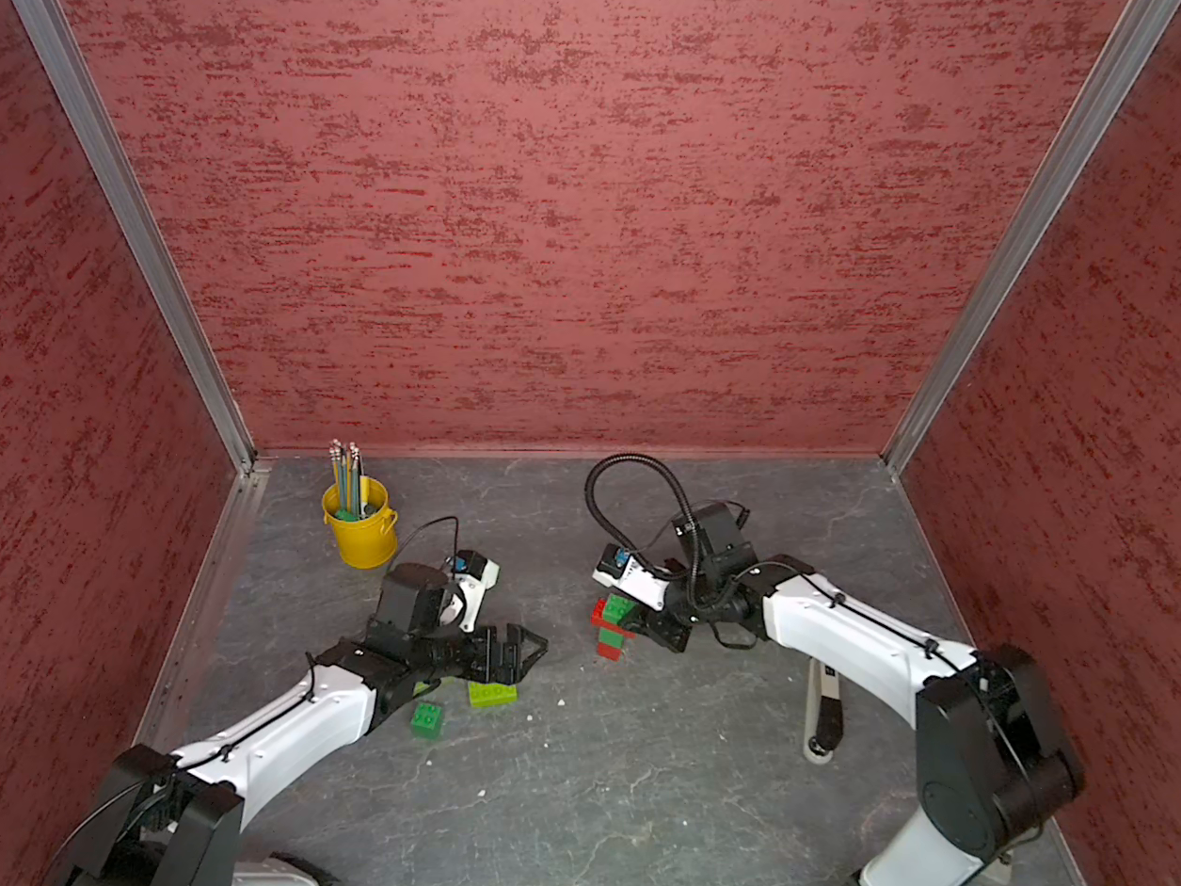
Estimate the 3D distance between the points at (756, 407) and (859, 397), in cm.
17.7
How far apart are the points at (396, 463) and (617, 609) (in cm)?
53.5
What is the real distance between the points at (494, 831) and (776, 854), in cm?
34.1
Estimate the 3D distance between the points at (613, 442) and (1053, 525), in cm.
66.2
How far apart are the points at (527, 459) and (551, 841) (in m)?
0.649
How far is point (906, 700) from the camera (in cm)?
51.1
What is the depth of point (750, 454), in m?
1.271
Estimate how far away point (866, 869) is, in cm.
65.7
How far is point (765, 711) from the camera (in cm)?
93.5
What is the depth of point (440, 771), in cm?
87.4
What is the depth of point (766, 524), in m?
1.143
